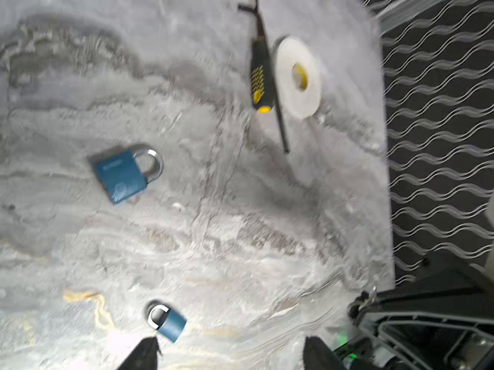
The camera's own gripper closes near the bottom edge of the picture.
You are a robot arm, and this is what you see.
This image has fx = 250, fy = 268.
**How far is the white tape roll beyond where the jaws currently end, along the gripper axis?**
40.3 centimeters

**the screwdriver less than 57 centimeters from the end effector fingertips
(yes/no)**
yes

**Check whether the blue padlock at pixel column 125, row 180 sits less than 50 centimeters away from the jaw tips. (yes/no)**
yes

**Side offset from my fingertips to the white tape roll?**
right by 11.3 centimeters

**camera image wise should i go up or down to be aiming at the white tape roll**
up

